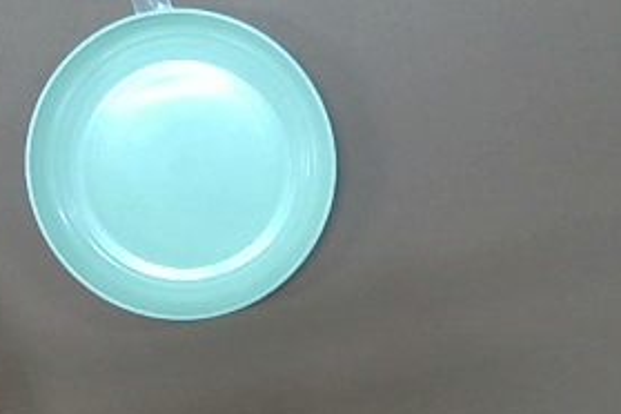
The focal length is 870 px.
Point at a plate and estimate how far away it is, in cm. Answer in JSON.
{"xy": [183, 165], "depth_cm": 56.8}
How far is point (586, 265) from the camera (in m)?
0.564
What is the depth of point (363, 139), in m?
0.564
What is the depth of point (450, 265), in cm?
56.9
